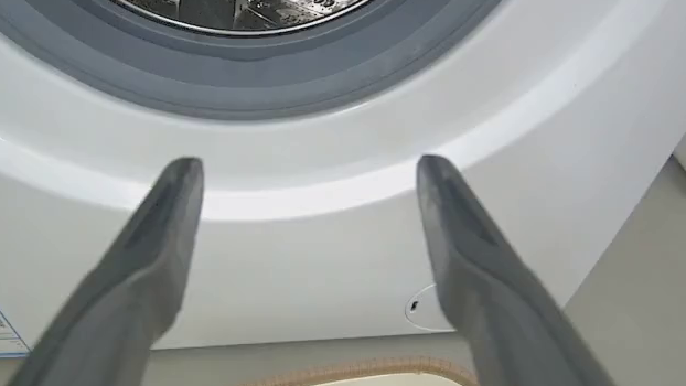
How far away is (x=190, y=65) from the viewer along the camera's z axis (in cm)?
35.7

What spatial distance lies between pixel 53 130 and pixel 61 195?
46 millimetres

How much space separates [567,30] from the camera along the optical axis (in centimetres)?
33.1

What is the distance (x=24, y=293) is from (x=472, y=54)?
1.312 ft

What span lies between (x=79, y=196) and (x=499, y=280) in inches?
13.87

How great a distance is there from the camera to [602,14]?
1.064 feet

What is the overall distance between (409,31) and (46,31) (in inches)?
8.30

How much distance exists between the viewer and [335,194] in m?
0.404

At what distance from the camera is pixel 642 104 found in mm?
358

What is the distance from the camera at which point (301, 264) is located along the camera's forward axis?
45.2 cm

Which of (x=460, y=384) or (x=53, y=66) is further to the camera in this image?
(x=460, y=384)

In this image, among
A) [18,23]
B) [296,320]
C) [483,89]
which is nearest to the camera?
[18,23]

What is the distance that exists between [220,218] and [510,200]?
0.714 ft

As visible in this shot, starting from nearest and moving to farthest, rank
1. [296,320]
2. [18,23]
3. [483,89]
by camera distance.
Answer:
1. [18,23]
2. [483,89]
3. [296,320]

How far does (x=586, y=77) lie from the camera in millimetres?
339

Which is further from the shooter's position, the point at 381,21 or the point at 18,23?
the point at 381,21

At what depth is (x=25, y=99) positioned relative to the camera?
1.066ft

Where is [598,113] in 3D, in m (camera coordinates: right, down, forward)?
(0.167, -0.053, 0.359)

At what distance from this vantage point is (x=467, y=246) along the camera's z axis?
84 millimetres

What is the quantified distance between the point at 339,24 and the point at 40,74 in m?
0.200

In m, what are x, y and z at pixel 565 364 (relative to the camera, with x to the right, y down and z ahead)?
(0.026, 0.020, 0.066)

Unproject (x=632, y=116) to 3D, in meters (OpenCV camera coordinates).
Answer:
(0.193, -0.051, 0.365)

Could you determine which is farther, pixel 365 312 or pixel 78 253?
pixel 365 312
